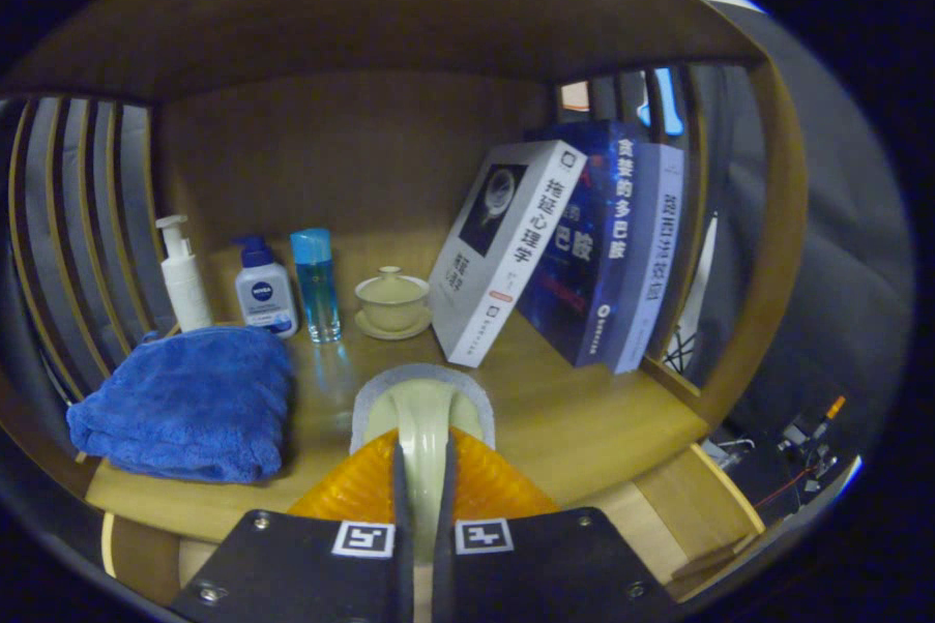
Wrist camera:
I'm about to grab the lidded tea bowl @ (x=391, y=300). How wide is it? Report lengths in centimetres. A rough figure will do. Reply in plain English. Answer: The span of the lidded tea bowl @ (x=391, y=300) from edge to edge is 7 cm.
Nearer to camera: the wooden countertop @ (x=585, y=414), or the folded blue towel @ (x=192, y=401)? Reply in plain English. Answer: Of the wooden countertop @ (x=585, y=414) and the folded blue towel @ (x=192, y=401), nearest the camera position is the folded blue towel.
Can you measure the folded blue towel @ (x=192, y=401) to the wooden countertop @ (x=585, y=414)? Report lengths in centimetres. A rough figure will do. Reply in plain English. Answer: The segment joining the folded blue towel @ (x=192, y=401) and the wooden countertop @ (x=585, y=414) has a length of 30 cm.
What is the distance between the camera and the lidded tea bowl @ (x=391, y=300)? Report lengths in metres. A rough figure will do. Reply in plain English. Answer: The lidded tea bowl @ (x=391, y=300) has a depth from the camera of 0.34 m.
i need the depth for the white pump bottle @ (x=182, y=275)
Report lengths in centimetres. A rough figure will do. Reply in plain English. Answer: In camera coordinates, the white pump bottle @ (x=182, y=275) has a depth of 30 cm.
